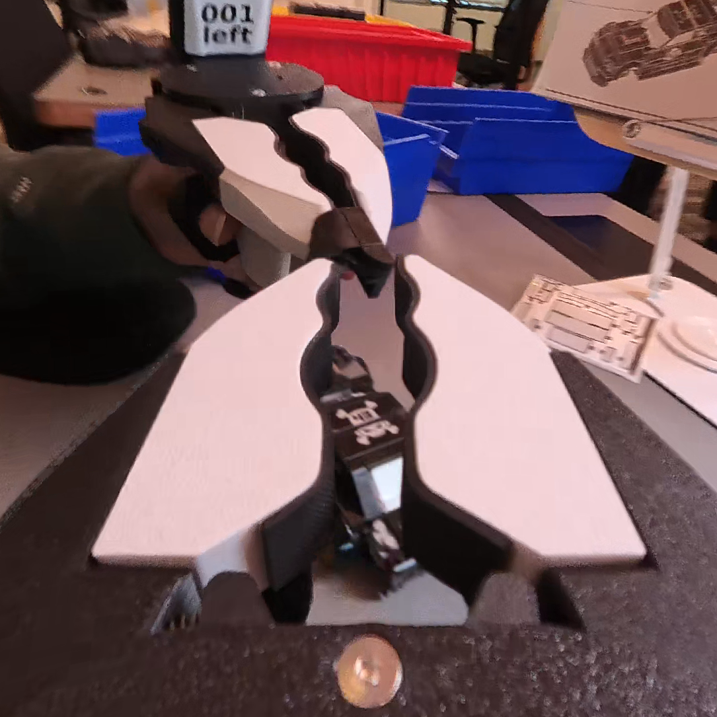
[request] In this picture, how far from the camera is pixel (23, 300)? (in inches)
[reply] Roughly 14 inches from the viewpoint.
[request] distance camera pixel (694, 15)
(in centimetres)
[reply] Pixel (694, 15) sits about 32 centimetres away.
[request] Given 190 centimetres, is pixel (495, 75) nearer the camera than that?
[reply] no
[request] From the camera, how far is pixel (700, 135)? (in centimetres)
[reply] That's 33 centimetres.
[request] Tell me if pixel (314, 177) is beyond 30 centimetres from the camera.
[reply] no
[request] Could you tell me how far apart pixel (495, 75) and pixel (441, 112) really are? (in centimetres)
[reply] My estimate is 313 centimetres.
